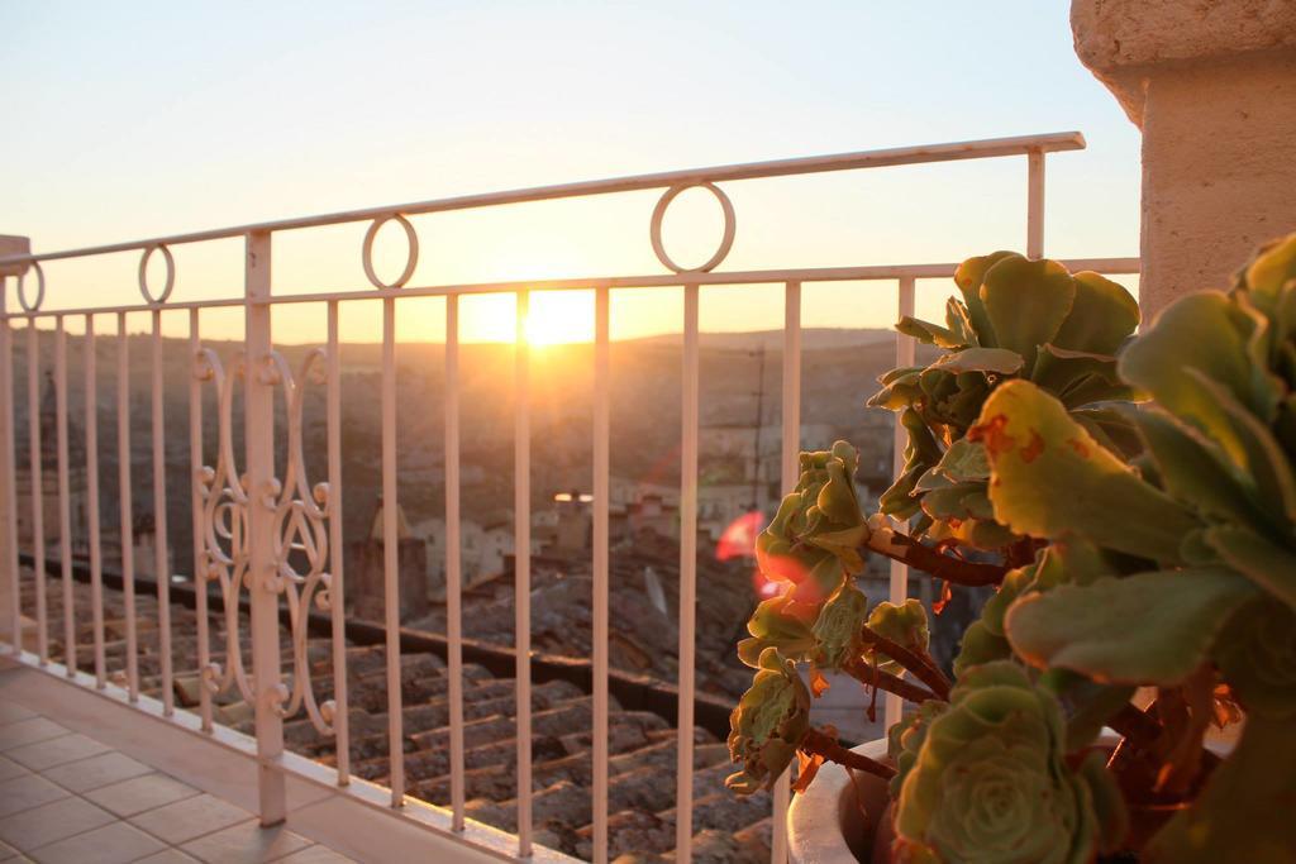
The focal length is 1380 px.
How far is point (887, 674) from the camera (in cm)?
100.7
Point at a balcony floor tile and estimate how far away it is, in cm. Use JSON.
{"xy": [190, 819], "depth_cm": 222.6}
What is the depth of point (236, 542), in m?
2.236
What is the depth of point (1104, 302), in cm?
95.5
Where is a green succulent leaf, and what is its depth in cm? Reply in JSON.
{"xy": [1129, 625], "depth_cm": 70.7}
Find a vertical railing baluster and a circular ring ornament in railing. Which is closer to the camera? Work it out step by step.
Vertical railing baluster: pixel (262, 531), depth: about 219.1 cm
Circular ring ornament in railing: pixel (723, 239), depth: about 150.1 cm
Compare the depths: 150.1 < 219.1
Answer: circular ring ornament in railing
